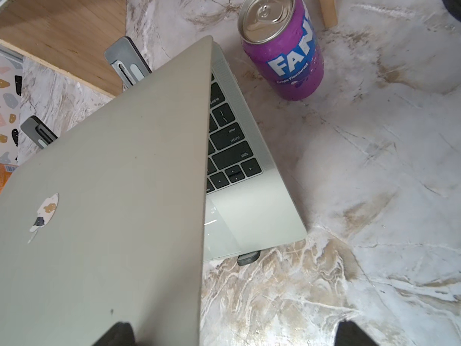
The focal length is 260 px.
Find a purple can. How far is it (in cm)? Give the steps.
Position in the image: (273, 24)
Endpoints: (246, 52), (313, 31)
Apparent size = sqrt((313 - 246)^2 + (52 - 31)^2) = 70 px
Real size: about 6.5 cm
Depth = focal length * real size / apparent size = 260 * 6.5 / 70 = 24.1 cm
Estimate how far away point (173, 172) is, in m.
0.131
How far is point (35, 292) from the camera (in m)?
0.154
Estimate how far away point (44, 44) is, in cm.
37.5
